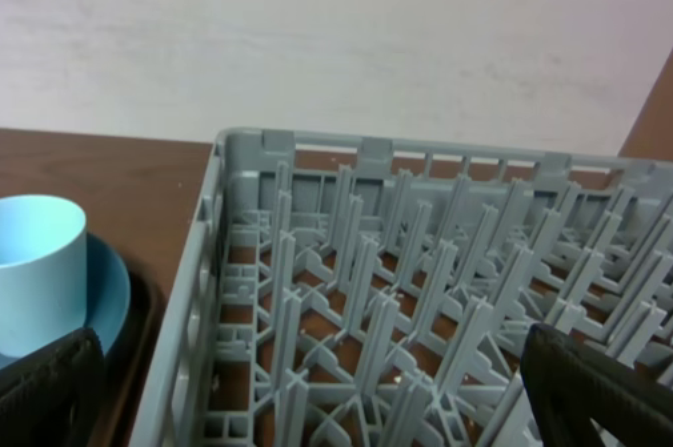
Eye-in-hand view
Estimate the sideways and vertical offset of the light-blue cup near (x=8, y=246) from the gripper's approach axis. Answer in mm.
left: 192 mm; down: 68 mm
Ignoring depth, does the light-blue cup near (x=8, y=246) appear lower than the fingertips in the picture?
no
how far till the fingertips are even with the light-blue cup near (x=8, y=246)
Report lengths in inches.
6.6 in
